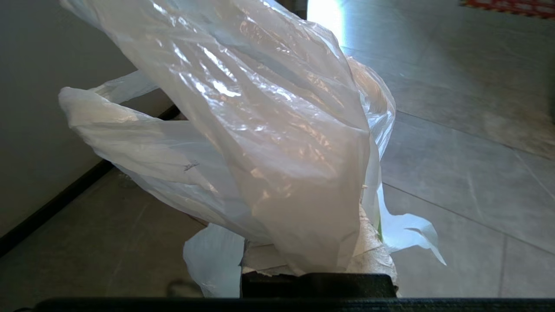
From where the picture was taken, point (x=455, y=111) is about 110.3 centimetres away.
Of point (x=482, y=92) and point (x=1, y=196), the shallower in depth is point (x=1, y=196).
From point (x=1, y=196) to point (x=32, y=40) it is 46.2 centimetres.
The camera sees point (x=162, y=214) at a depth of 84.5 centimetres.
